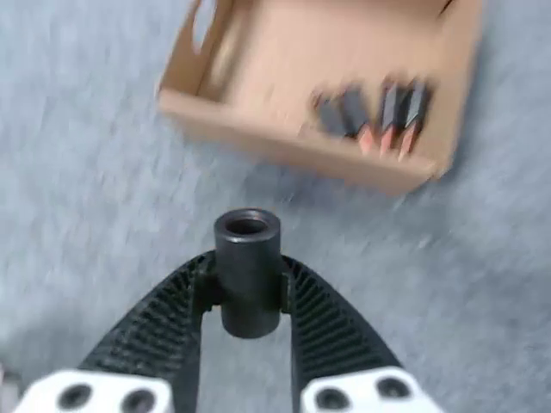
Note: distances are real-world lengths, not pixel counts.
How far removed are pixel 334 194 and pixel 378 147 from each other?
4.7 cm

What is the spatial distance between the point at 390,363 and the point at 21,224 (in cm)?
29.7

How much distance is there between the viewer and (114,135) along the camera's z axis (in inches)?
11.77

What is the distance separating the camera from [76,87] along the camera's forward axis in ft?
1.00

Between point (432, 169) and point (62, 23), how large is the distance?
0.30 meters

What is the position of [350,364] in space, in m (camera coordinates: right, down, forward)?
(0.017, 0.035, 0.084)

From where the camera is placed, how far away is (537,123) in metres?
0.29

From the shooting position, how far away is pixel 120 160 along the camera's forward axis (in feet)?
0.97

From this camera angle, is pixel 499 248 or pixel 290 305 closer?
pixel 290 305

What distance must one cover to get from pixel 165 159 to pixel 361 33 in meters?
0.18

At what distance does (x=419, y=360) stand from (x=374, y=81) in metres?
0.20

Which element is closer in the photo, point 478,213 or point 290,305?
point 290,305

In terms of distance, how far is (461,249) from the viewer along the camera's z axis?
0.28 m

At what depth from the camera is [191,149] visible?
296mm

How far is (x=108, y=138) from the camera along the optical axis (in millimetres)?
299

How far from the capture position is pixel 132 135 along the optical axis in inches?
11.75

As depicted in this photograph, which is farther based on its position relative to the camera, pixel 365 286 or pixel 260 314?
pixel 365 286

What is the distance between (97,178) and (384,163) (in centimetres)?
20.7

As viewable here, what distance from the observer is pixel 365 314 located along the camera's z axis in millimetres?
276

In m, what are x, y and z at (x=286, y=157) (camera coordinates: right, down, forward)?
(0.011, -0.032, 0.276)

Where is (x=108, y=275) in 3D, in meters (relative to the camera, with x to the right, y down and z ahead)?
(-0.117, 0.054, 0.286)
